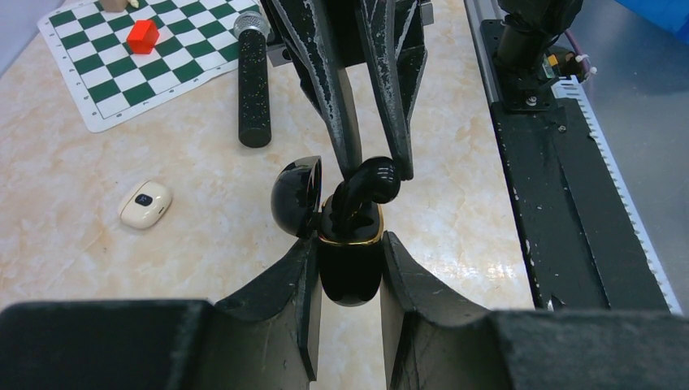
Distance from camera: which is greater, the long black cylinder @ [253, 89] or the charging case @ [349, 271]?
long black cylinder
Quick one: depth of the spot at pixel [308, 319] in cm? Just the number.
9
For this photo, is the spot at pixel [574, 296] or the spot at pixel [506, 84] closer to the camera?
spot at pixel [574, 296]
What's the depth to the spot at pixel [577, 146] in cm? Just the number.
43
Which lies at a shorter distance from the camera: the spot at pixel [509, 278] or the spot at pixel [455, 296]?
spot at pixel [455, 296]
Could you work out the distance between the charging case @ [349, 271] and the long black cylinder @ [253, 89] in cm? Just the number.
39
